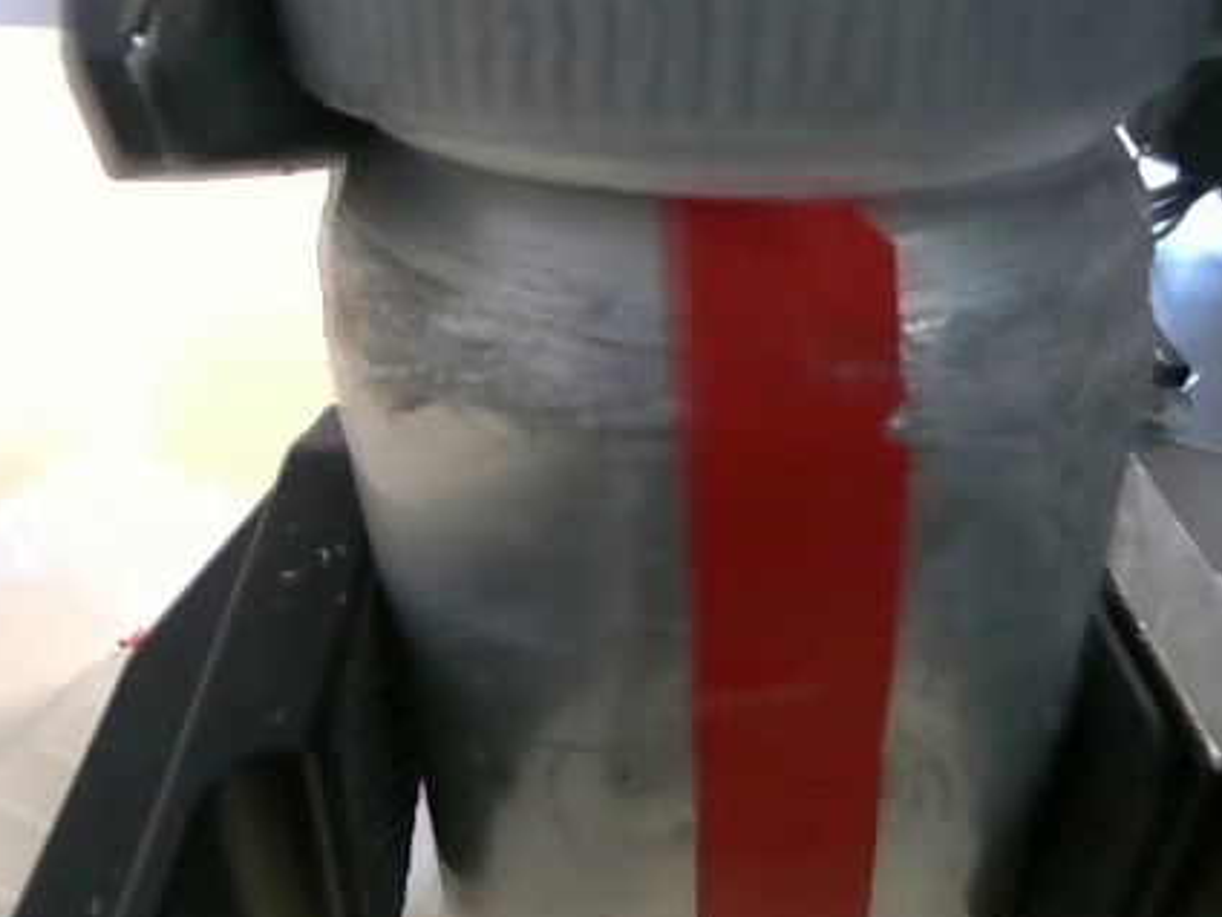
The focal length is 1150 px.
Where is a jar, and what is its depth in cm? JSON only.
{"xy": [788, 601], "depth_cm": 5.6}
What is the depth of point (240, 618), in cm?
6.4
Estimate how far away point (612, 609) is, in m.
0.057
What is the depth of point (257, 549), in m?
0.067
